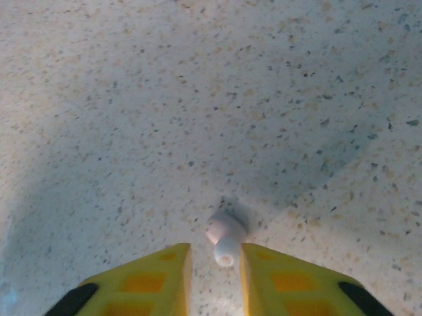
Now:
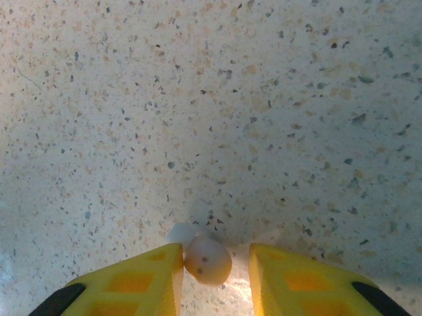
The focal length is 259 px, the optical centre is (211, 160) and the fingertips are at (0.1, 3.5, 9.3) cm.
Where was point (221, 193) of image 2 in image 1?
[230, 181]
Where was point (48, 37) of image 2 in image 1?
[91, 71]
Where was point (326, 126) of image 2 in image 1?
[303, 129]
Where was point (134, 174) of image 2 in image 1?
[161, 172]
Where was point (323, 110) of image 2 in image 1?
[300, 118]
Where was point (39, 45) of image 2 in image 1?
[83, 76]
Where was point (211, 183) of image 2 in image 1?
[223, 175]
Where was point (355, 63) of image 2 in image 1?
[320, 86]
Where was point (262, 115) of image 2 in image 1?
[258, 123]
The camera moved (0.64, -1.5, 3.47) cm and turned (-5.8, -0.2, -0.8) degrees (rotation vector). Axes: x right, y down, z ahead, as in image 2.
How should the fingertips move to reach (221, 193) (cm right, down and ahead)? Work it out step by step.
Same point in image 1: (230, 181)
Lens distortion: small
Without the rotation = (230, 181) rotated by (5.8, 0.2, 0.8) degrees = (231, 155)
Shift in y = 155 − 193 = -38 px
Pixels from centre = 155 − 160 = -5 px
Depth = (focal length × move down − pixels from centre × move ahead) ÷ shift = (259 × (-1.5) − (-5) × 3.47) ÷ (-38) = (-388.5 − (-17.35)) ÷ (-38) = -371.15 ÷ (-38) = 9.8 cm
Right of the camera = (x − centre x) × depth ÷ focal length = (221 − 211) × 9.8 ÷ 259 = 0.4 cm
Down from the camera = (y − centre y) × depth ÷ focal length = (193 − 160) × 9.8 ÷ 259 = 1.2 cm
Offset = (right, down, depth) − fingertips = (0.4, 1.2, 9.8) − (0.1, 3.5, 9.3) = (0.3, -2.3, 0.5) cm
Between the fingers? maybe
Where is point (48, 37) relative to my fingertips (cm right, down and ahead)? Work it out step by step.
Same point in image 1: (91, 71)
Lens distortion: small
Without the rotation = (91, 71) rotated by (5.8, 0.2, 0.8) degrees = (89, 39)
Shift in x = 89 − 48 = 41 px
Pixels from centre = 89 − 211 = -122 px
Depth = (focal length × move right − pixels from centre × move ahead) ÷ shift = (259 × 0.64 − (-122) × 3.47) ÷ 41 = (165.76 − (-423.34)) ÷ 41 = 589.1 ÷ 41 = 14.4 cm
Right of the camera ≈ -9.2 cm
Down from the camera ≈ -6.9 cm
Offset = (right, down, depth) − fingertips = (-9.2, -6.9, 14.4) − (0.1, 3.5, 9.3) = (-9.3, -10.4, 5.1) cm
Between the fingers? no
